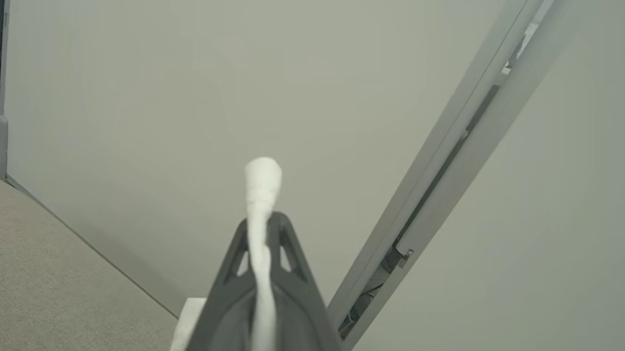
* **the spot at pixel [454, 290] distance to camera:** 52.6 cm
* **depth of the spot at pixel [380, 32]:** 48.4 cm
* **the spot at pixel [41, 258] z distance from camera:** 40.7 cm
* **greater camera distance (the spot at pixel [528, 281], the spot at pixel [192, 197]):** The spot at pixel [192, 197]
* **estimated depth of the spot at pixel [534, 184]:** 46.8 cm
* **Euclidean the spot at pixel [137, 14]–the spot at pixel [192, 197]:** 32.8 cm
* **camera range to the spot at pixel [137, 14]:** 60.3 cm
